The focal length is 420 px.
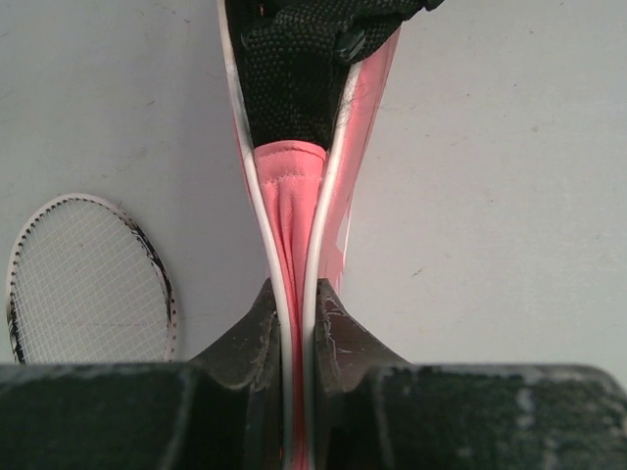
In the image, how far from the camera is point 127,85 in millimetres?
429

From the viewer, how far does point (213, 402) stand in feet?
0.129

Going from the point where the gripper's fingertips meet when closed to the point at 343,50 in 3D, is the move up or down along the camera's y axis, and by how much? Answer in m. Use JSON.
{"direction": "up", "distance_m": 0.060}

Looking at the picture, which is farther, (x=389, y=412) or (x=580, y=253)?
(x=580, y=253)

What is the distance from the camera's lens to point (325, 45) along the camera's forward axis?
0.305 feet

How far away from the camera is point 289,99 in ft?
0.319

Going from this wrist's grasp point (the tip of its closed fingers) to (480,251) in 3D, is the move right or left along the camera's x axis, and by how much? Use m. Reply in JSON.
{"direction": "right", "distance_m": 0.127}

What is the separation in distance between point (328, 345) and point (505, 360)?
0.258 meters

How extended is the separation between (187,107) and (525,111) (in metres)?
0.294

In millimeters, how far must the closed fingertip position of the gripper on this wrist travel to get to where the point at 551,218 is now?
231

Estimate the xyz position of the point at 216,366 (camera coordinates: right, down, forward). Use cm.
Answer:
(-1.7, 2.3, 7.4)

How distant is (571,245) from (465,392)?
31.0cm

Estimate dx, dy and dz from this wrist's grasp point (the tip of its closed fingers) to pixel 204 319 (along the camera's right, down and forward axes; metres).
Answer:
(-0.093, 0.058, 0.225)

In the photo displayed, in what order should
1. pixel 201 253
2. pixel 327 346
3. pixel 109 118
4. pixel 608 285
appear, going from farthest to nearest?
1. pixel 109 118
2. pixel 201 253
3. pixel 608 285
4. pixel 327 346

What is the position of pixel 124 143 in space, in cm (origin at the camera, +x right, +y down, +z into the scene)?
(-19.2, -9.3, 42.3)

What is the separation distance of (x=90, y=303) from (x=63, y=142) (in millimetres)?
180

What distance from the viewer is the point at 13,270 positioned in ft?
1.472

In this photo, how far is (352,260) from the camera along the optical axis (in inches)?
13.38

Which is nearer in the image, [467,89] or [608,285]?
[608,285]

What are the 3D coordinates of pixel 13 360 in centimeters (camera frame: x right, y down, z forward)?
(-32.1, 13.5, 43.8)

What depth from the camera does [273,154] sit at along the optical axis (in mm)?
102

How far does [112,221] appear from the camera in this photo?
41.3 centimetres

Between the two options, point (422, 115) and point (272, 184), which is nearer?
point (272, 184)

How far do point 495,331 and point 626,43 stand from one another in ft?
0.728

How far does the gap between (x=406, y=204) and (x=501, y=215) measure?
0.226 feet

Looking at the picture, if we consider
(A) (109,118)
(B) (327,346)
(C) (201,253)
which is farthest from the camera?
(A) (109,118)

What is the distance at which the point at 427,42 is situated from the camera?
0.339 meters
